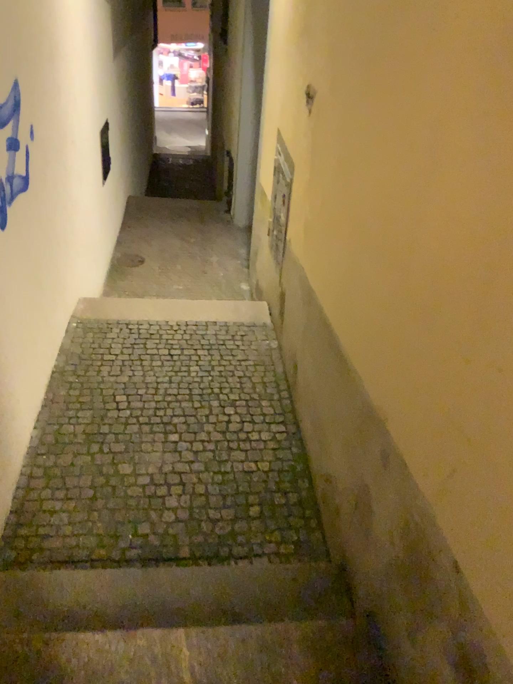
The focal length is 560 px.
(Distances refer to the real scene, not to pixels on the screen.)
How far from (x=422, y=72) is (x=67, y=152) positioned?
266 centimetres

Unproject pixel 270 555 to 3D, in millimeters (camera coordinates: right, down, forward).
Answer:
(55, 844, 2152)

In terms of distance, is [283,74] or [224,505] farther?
[283,74]

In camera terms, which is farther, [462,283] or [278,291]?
[278,291]

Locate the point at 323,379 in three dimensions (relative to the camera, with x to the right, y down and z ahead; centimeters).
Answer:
(29, 19, 240)

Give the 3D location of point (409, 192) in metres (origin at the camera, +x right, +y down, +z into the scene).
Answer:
(0.41, -0.38, 1.51)

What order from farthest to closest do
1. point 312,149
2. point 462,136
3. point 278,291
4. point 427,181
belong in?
point 278,291
point 312,149
point 427,181
point 462,136

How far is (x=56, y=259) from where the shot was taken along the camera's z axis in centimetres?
324

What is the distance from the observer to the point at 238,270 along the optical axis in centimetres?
491

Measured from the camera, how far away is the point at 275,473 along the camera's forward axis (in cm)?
270

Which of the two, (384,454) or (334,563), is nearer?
(384,454)

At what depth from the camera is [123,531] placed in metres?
2.31

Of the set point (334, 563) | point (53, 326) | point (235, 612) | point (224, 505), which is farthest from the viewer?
point (53, 326)

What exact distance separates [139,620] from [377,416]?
100 centimetres

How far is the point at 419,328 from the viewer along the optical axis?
1440mm

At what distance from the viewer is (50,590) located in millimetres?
1896

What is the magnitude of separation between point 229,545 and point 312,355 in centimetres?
91

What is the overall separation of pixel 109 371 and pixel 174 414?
556mm

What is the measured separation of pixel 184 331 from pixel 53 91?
1.63m

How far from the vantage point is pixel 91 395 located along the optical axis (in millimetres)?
3104

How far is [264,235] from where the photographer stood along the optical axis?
430 cm

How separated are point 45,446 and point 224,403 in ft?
3.14

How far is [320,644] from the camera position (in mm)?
1648
